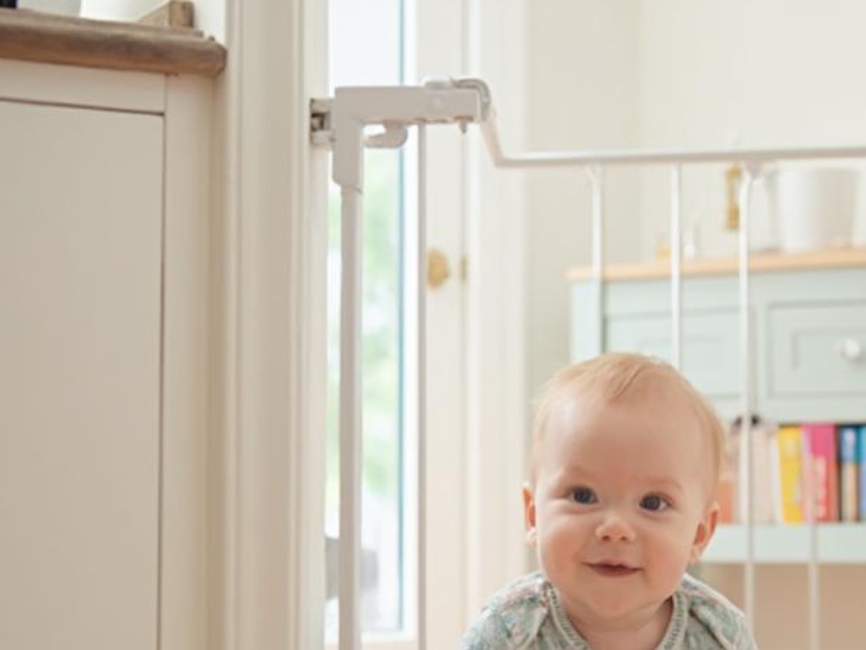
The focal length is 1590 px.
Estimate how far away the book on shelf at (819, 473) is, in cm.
278.1
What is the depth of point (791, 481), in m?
2.81
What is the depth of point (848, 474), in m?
2.78
